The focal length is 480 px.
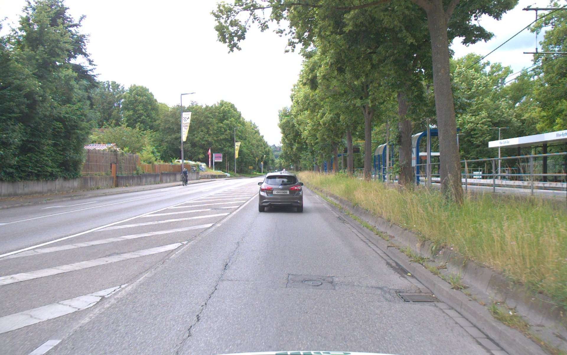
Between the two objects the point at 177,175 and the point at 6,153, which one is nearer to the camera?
the point at 6,153

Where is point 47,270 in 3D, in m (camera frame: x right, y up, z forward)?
(-3.57, -1.35, 7.08)

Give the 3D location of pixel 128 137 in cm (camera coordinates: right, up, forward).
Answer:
(-1808, 400, 5408)

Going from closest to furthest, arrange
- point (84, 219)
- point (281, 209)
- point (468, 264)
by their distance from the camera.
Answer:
point (468, 264), point (84, 219), point (281, 209)

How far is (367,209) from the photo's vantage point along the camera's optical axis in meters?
15.1

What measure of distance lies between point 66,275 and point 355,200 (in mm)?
12253

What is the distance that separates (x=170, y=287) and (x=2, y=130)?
1984cm

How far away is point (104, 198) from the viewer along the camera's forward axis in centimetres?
2649

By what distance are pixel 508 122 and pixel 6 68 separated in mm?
48321

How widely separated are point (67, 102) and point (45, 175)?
14.4 ft

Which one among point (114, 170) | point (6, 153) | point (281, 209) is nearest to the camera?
point (281, 209)

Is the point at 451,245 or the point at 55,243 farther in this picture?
the point at 55,243

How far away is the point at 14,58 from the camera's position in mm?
21132

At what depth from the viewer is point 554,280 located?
4459 millimetres

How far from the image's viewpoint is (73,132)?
28157 millimetres

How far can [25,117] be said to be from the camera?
24.2 meters

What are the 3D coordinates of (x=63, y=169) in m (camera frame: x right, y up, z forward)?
(-14.43, 0.32, 30.56)

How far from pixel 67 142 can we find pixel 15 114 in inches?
245

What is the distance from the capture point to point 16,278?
6487mm

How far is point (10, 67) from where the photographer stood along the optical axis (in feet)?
68.8

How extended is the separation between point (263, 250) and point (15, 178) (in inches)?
784

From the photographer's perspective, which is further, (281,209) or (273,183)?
(281,209)

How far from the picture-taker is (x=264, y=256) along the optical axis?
27.9ft
